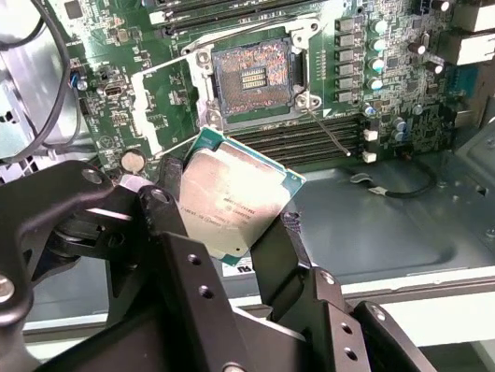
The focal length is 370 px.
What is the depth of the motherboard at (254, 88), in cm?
28.4
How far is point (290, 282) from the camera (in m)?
0.130
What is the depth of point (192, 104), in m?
0.301
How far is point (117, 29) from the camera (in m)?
0.270
